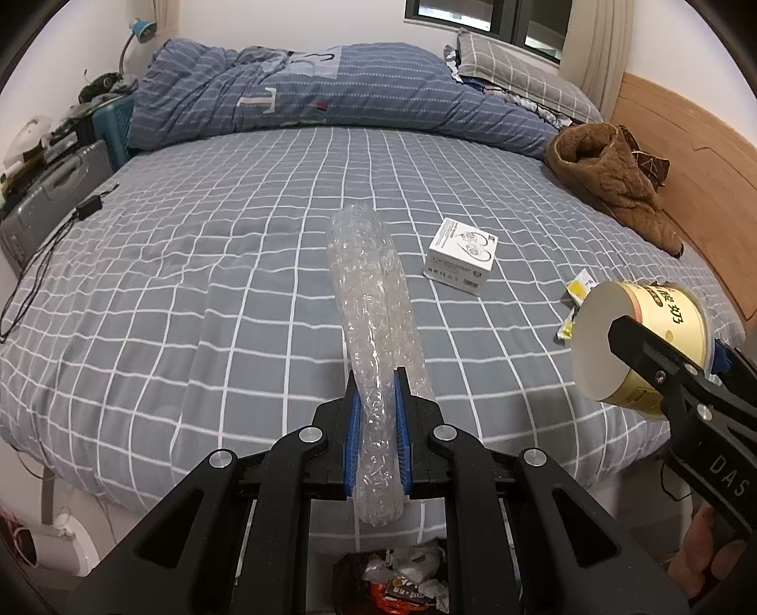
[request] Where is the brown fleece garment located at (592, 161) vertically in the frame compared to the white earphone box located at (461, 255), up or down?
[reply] up
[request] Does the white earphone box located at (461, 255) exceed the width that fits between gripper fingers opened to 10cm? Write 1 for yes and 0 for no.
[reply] 0
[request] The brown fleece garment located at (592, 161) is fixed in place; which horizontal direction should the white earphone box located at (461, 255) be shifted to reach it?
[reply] right
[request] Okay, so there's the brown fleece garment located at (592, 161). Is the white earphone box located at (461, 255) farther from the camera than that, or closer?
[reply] closer
